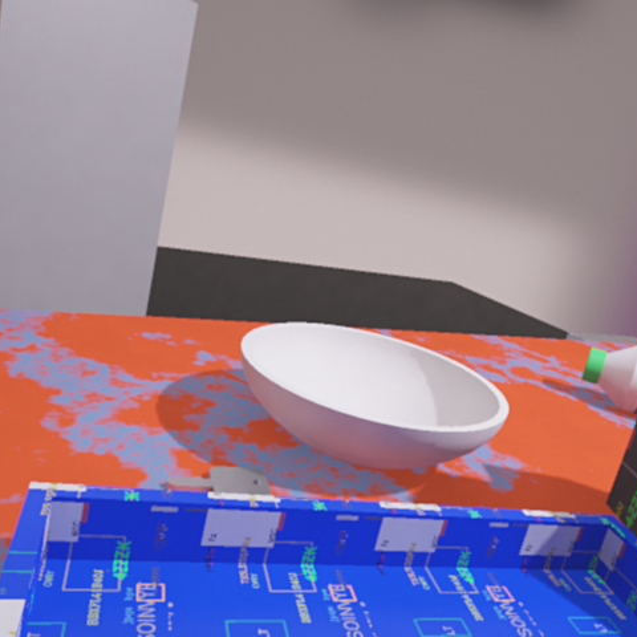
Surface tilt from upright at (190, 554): 0 deg
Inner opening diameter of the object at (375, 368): 141 millimetres
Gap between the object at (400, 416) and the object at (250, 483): 25 millimetres
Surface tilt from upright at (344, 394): 57 deg
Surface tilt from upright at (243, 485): 90 deg
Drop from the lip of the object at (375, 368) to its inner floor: 42 millimetres
